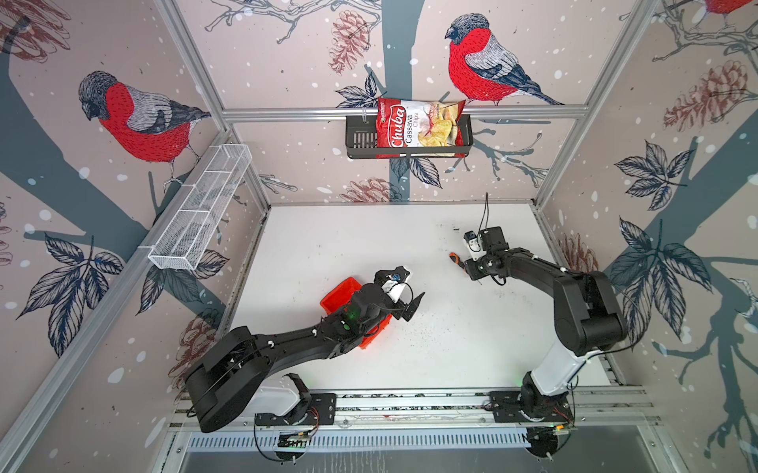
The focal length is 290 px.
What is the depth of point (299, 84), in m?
0.907
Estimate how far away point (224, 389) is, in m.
0.421
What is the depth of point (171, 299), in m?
0.757
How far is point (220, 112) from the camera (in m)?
0.923
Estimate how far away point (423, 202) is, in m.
1.269
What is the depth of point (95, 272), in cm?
56.1
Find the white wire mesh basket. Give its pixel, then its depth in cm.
(180, 246), 70.7 cm
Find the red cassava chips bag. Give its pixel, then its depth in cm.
(401, 123), 89.2 cm
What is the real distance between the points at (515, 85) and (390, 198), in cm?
62.4
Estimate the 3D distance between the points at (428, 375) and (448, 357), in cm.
7.8
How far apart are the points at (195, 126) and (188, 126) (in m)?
0.030
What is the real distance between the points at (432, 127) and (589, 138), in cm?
56.7
